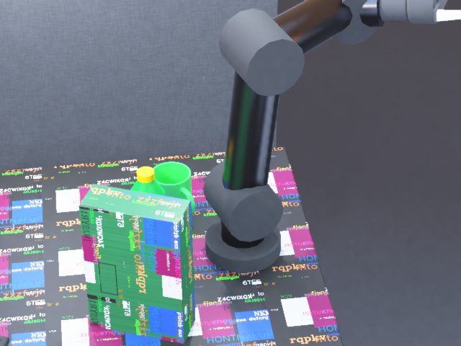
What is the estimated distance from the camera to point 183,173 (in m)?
2.411

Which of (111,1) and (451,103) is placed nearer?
(111,1)

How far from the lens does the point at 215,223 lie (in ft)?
7.644

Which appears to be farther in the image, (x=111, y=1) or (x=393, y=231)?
(x=393, y=231)

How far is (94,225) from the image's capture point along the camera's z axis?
203.7 cm

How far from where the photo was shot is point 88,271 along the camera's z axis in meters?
2.097

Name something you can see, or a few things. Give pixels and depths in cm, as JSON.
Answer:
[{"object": "box", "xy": [138, 262], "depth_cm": 205.5}]

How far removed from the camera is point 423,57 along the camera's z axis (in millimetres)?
4273

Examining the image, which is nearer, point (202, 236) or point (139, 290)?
point (139, 290)

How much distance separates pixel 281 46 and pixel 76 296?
0.555m

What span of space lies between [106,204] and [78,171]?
1.676 feet

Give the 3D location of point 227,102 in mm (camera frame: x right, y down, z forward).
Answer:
(-7, -144, 2709)

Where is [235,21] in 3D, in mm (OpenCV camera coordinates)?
(9, -241, 2103)

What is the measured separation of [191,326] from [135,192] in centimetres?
25.9

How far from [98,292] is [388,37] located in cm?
246.6

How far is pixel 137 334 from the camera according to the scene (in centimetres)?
214.5

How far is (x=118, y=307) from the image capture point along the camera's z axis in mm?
2123

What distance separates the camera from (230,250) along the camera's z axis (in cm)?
226.7
